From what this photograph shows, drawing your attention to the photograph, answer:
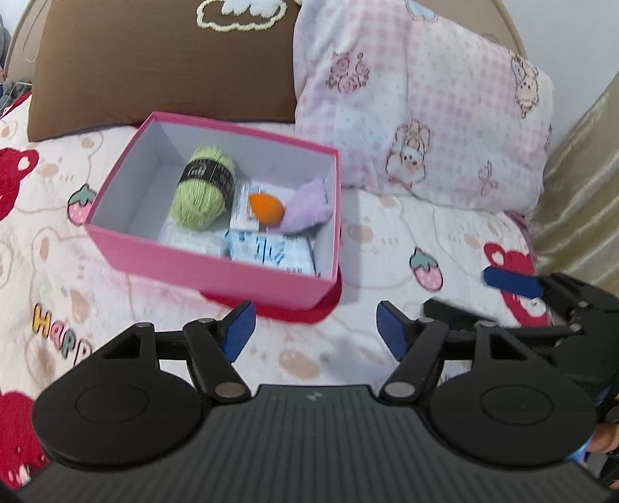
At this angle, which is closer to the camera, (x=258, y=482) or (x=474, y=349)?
(x=258, y=482)

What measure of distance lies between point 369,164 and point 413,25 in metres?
0.28

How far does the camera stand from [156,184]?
0.41 meters

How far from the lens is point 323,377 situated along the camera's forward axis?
0.33 metres

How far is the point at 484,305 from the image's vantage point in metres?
0.47

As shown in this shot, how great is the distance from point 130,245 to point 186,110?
30.9 centimetres

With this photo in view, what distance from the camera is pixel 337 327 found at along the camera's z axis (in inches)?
14.87

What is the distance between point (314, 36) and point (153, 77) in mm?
282

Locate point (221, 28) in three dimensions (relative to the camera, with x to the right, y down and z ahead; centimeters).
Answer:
(-15.1, -35.3, 37.0)

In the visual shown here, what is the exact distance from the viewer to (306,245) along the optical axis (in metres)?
0.41

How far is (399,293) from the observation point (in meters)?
0.43

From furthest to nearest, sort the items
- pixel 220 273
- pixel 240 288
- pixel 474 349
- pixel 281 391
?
pixel 240 288, pixel 220 273, pixel 474 349, pixel 281 391

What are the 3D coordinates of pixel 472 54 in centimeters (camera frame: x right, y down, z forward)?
(31.0, -36.0, 41.1)

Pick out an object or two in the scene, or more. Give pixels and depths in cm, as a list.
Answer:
- printed bedspread [368,248]: 46.6 cm
- flat white packet [242,209]: 40.7 cm

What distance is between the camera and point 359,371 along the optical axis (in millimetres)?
347

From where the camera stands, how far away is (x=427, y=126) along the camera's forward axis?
0.48m

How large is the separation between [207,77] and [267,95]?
0.377 feet
